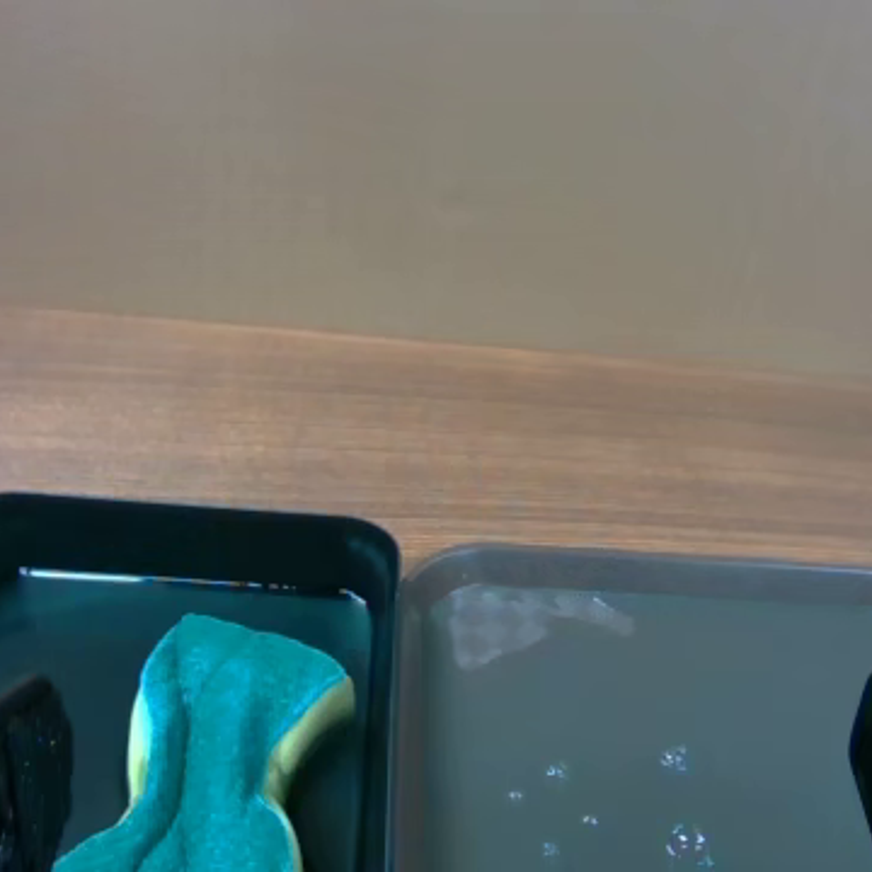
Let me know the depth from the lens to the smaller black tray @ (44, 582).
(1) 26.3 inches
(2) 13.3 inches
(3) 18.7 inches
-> 2
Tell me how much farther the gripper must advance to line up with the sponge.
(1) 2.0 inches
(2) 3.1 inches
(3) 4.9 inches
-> 3
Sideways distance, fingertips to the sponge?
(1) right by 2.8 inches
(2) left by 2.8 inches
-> 2
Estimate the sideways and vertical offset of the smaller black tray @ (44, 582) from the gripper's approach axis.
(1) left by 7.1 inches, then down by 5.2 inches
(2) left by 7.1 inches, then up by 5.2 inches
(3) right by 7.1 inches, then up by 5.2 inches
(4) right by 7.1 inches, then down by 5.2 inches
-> 1
